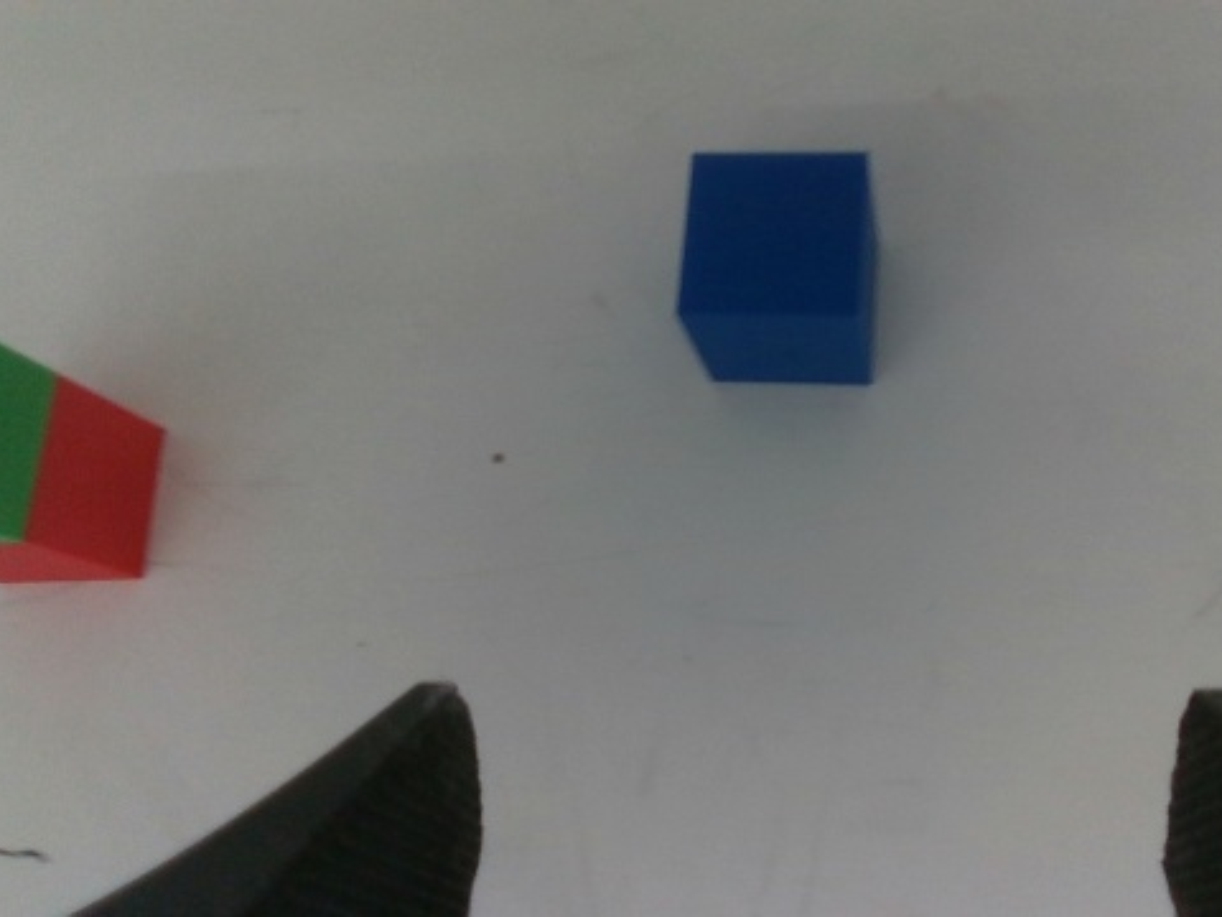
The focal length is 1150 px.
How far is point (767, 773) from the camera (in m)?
0.328
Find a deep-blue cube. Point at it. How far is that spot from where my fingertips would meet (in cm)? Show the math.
Where the fingertips would meet: at (828, 763), depth ≈ 11.9 cm
Deep-blue cube: at (782, 268), depth ≈ 31.6 cm
Forward = object depth - fingertip depth = 31.6 - 11.9 = 19.7 cm
Right of the fingertips ≈ -0.2 cm
Down from the fingertips ≈ -8.3 cm
Straight-line distance = √(forward² + right² + down²) = √(19.7² + (-0.2)² + (-8.3)²) = 21.4 cm
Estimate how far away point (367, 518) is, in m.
0.372
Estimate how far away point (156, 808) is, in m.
0.352
